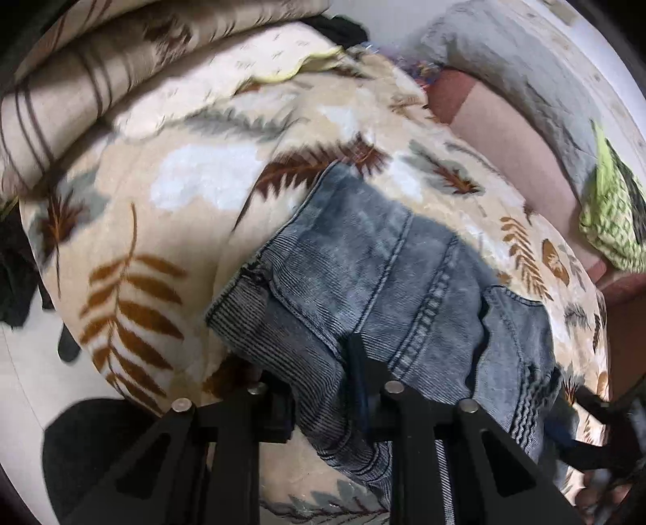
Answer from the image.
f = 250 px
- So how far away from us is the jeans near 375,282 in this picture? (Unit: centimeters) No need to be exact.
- Its depth is about 13 cm.
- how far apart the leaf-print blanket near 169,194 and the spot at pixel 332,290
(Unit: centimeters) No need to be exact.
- About 14 cm apart.
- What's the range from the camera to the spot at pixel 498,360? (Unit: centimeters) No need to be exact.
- 15 cm, roughly.
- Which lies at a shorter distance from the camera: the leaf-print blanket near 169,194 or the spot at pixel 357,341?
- The spot at pixel 357,341, it seems.
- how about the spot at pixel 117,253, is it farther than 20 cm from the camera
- No
